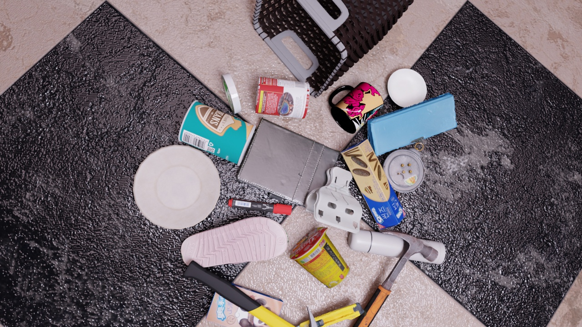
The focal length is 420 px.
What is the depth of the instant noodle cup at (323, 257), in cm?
93.5
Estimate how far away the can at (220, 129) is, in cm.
93.7
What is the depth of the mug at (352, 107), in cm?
101.3
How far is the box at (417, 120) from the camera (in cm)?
102.1
